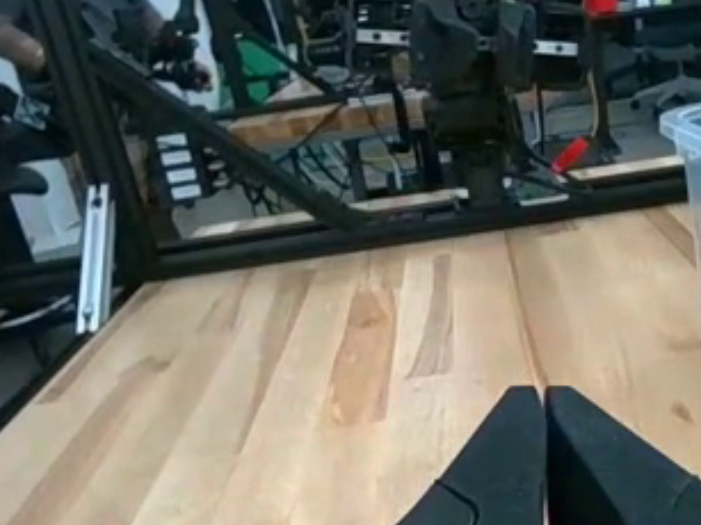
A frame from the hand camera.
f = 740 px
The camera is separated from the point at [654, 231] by 65.6 cm.
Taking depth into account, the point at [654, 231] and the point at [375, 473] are 39.2 cm apart.
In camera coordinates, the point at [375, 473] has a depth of 40.7 cm.
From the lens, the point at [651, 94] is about 433.5 cm away.
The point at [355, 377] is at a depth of 51.8 cm.
